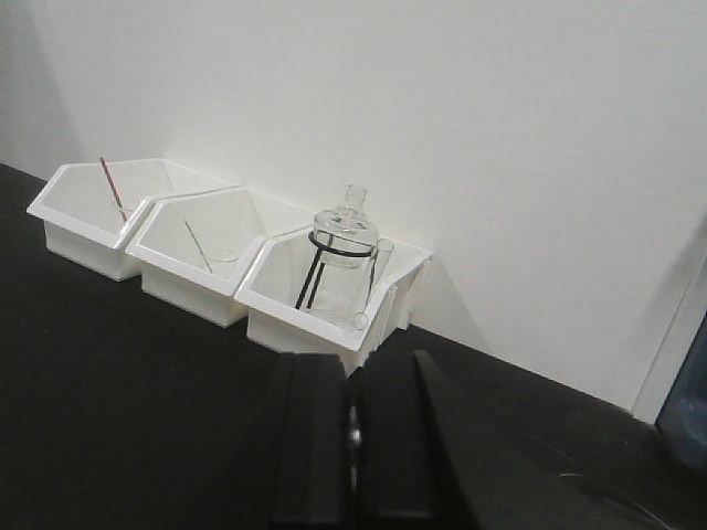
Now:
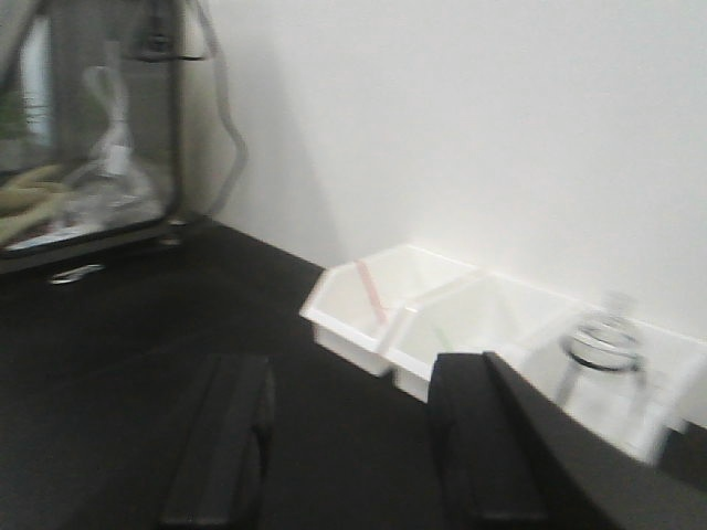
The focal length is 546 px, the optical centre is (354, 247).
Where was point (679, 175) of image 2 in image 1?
[415, 95]
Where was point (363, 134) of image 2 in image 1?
[120, 31]
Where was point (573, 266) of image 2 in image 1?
[325, 181]
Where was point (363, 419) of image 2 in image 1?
[92, 314]
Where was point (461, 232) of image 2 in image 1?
[222, 146]
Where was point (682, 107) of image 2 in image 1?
[421, 33]
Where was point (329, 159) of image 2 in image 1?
[77, 57]
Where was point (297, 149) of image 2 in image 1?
[37, 43]
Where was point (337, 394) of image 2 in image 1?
[61, 293]
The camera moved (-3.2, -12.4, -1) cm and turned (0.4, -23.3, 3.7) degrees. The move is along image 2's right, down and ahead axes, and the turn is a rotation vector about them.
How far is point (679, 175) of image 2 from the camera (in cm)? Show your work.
Match in image 1: (415, 95)
Lens distortion: small
Corrected for the turn = (415, 95) rotated by (-0.4, 23.3, -3.7) degrees = (652, 66)
Parallax in y = 66 - 175 = -109 px
Pixels from centre = 66 - 247 = -181 px
Depth = (focal length × move down - pixels from centre × move ahead) / parallax = (546 × (-12.4) - (-181) × (-1)) / (-109) = (-6770.4 - 181) / (-109) = -6951.4 / (-109) = 63.8 cm
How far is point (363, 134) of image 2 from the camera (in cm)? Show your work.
Match in image 1: (120, 31)
Lens distortion: small
Corrected for the turn = (120, 31) rotated by (-0.4, 23.3, -3.7) degrees = (343, 61)
Parallax in y = 61 - 134 = -73 px
Pixels from centre = 61 - 247 = -186 px
Depth = (focal length × move down - pixels from centre × move ahead) / parallax = (546 × (-12.4) - (-186) × (-1)) / (-73) = (-6770.4 - 186) / (-73) = -6956.4 / (-73) = 95.3 cm
